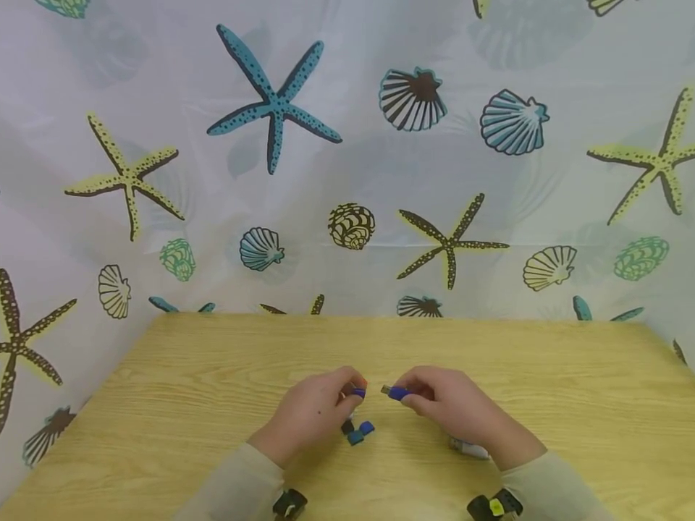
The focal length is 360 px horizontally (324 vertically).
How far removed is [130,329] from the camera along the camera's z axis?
687 mm

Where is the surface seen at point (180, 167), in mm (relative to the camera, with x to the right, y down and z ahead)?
(-274, -169, 597)

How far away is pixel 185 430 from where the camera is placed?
0.538m

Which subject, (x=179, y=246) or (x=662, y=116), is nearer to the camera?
(x=662, y=116)

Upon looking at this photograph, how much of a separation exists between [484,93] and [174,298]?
700 mm

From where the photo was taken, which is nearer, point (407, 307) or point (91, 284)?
point (91, 284)

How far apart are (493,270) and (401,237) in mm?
189

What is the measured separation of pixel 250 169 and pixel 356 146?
17.6cm

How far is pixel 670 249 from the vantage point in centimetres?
62.3

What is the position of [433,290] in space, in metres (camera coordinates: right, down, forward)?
(0.166, 0.064, 0.707)

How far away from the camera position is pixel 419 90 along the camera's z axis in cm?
49.9

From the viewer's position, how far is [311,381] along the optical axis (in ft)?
1.480

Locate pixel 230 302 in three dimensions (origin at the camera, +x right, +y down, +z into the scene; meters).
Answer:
(-0.244, 0.098, 0.759)

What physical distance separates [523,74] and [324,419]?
552mm

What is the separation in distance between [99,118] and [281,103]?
10.69 inches

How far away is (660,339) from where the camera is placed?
2.233 ft

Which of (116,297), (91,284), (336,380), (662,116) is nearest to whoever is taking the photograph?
(336,380)

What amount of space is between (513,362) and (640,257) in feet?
0.987

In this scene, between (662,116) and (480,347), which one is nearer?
(662,116)

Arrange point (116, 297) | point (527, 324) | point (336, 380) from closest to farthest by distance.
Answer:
1. point (336, 380)
2. point (116, 297)
3. point (527, 324)

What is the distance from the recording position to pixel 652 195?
0.570m

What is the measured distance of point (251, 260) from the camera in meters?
0.678

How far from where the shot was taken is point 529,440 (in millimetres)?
401
